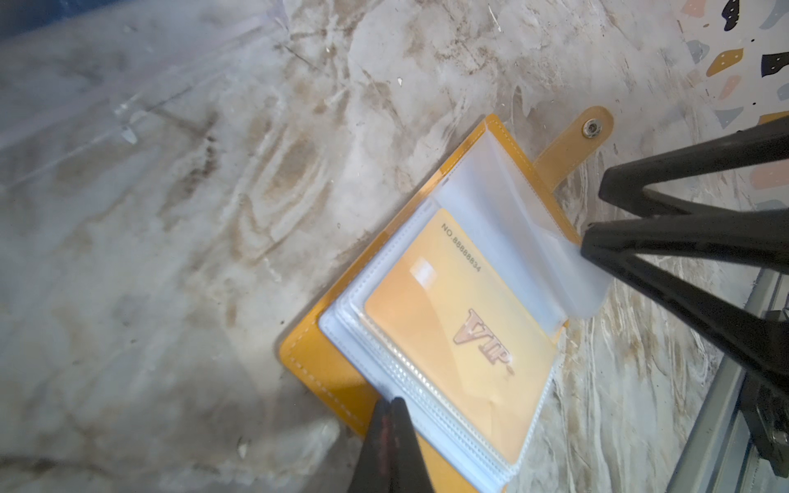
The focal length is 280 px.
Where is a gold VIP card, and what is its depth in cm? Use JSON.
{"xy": [442, 303], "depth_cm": 10.7}
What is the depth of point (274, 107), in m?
0.106
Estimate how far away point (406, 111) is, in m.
0.136
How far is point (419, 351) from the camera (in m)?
0.100
